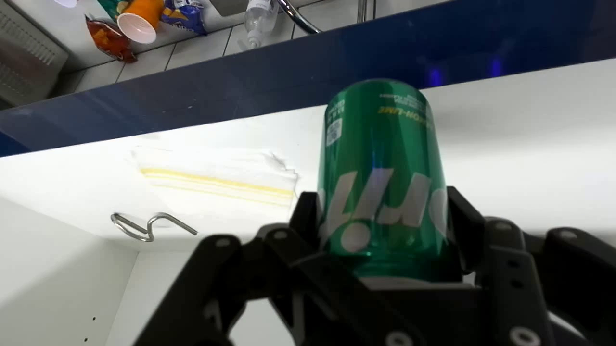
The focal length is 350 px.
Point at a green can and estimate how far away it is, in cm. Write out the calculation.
Pixel: (381, 180)
Edges: (319, 197), (442, 175)
Size in pixels = sqrt((442 - 319)**2 + (197 - 175)**2) = 125 px
Physical size ~ 5.1 cm
Distance = focal length * physical size / size in pixels = 350 * 5.1 / 125 = 14.3 cm
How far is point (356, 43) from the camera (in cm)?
24.8
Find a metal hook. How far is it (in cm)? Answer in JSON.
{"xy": [161, 215], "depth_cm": 44.2}
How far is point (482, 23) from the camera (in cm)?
21.4
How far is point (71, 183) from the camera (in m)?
0.40
